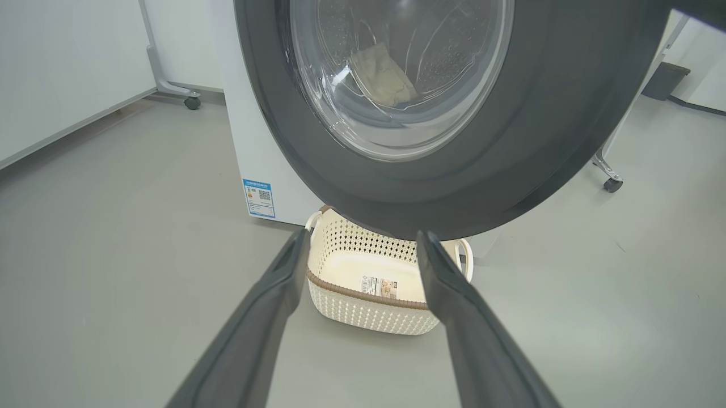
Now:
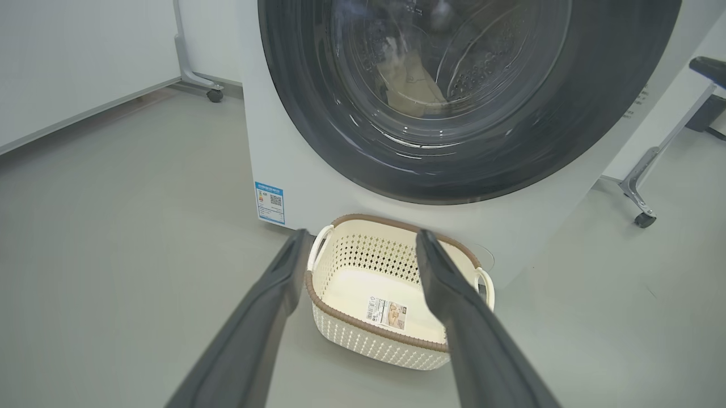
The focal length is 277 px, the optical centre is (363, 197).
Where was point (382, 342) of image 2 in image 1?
[376, 309]
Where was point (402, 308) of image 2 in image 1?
[393, 283]
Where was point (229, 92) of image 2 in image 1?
[206, 99]
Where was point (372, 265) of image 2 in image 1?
[361, 247]
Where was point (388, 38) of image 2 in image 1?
[355, 35]
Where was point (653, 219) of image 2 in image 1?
[620, 183]
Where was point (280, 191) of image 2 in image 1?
[268, 186]
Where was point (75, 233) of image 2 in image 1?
[71, 246]
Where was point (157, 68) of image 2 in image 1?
[132, 80]
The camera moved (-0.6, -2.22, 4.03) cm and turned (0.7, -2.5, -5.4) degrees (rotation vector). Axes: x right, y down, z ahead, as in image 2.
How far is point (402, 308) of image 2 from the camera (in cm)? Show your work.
Match in image 1: (393, 283)
Lens distortion: small
Corrected for the turn = (393, 283) rotated by (-0.7, 2.5, 5.4) degrees = (397, 290)
Disparity in y = 290 − 308 = -18 px
Pixels from centre = 290 − 197 = 93 px
Depth = (focal length × move down − pixels from centre × move ahead) / disparity = (277 × (-2.22) − 93 × 4.03) / (-18) = (-614.94 − 374.79) / (-18) = -989.73 / (-18) = 55.0 cm
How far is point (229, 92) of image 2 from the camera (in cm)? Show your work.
Match in image 1: (206, 99)
Lens distortion: small
Corrected for the turn = (206, 99) rotated by (-0.7, 2.5, 5.4) degrees = (232, 92)
Disparity in x = 232 − 229 = 3 px, too small to triangulate
Estimated depth ≈ 119.3 cm
